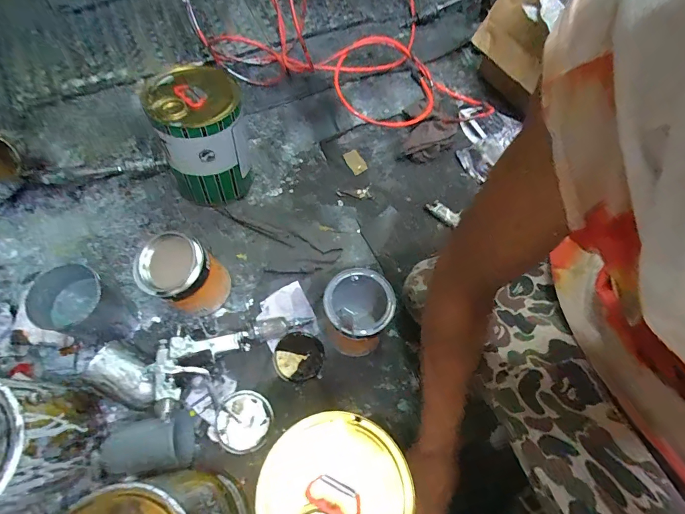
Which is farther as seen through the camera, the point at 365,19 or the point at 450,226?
the point at 365,19

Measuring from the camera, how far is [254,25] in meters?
1.025

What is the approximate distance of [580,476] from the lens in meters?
0.308

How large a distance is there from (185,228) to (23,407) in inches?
16.21

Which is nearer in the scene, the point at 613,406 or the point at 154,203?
the point at 613,406

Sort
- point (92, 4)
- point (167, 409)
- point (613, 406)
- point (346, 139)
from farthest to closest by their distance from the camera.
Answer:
1. point (92, 4)
2. point (346, 139)
3. point (167, 409)
4. point (613, 406)

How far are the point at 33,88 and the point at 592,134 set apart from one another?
1198 mm

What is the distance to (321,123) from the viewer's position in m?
0.949

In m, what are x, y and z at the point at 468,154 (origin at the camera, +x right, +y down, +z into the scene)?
(0.281, -0.228, 0.850)

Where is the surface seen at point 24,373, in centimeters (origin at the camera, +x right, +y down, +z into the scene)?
(-53.4, 19.5, 63.3)

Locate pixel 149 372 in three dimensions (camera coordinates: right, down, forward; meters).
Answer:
(-0.292, 0.175, 0.572)

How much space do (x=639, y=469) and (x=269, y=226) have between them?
65.6 cm

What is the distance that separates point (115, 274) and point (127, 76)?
0.568 m

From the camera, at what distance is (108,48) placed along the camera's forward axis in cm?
95.4

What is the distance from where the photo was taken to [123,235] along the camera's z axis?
76.4 centimetres

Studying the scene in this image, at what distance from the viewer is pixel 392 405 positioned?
2.097ft

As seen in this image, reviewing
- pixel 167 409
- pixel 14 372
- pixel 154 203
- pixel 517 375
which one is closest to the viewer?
pixel 517 375

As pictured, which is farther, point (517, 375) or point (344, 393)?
point (344, 393)

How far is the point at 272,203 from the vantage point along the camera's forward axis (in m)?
0.810

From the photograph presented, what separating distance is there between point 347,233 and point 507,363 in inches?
17.25

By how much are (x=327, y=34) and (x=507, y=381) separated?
38.65 inches

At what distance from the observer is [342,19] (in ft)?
3.363

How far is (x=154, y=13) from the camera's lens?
3.032 ft
